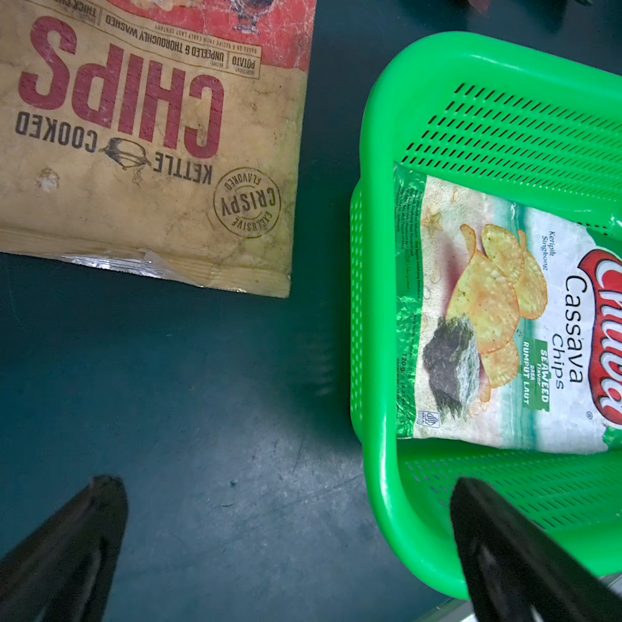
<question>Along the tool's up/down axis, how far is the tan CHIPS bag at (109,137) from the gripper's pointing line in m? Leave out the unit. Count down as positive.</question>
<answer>-0.077</answer>
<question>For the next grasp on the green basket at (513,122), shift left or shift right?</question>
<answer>right</answer>
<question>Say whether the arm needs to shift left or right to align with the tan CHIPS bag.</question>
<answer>left</answer>
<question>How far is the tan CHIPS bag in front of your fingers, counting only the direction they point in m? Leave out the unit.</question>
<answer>0.160</answer>
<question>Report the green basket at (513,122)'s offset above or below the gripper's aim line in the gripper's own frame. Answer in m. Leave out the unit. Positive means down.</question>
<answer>-0.084</answer>
